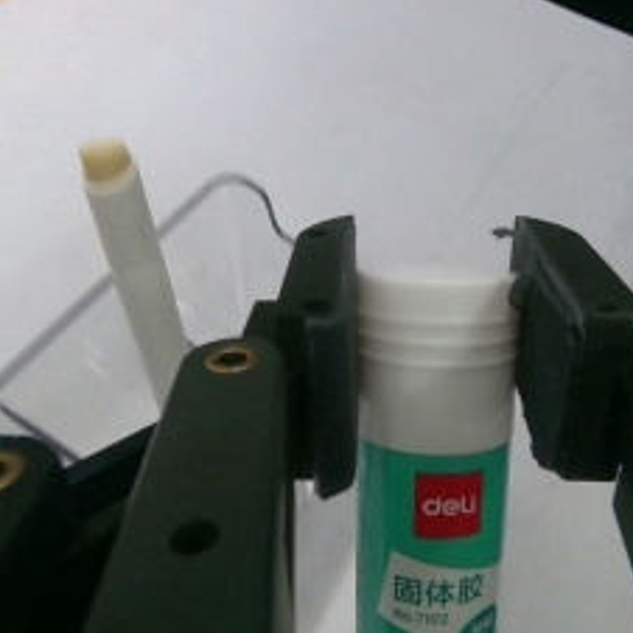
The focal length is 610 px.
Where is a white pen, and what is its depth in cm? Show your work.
Pixel: (113, 186)
Edges: (112, 279), (163, 264)
Apparent size = √((163 - 112)² + (279 - 264)²) = 53 px
Real size ≈ 1.3 cm
Distance = focal length × real size / apparent size = 610 × 1.3 / 53 = 15.0 cm
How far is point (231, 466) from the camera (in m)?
0.061
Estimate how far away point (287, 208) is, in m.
0.303
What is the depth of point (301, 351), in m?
0.082
